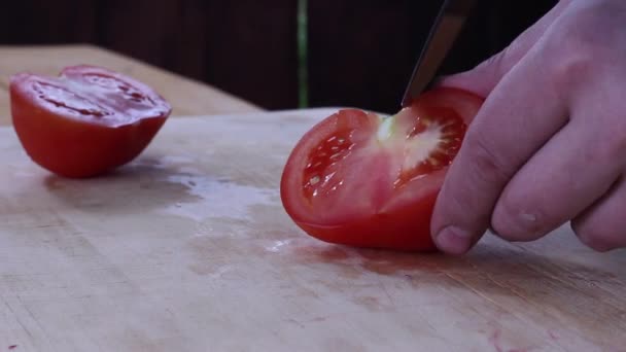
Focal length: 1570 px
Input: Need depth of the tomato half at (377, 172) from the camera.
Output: 48.0 cm.
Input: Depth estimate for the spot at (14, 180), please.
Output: 56.0 cm.
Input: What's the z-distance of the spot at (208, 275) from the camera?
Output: 45.2 cm.
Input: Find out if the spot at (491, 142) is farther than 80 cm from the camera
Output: No.
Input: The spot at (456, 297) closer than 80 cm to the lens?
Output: Yes.
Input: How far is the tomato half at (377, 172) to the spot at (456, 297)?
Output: 5.7 cm.
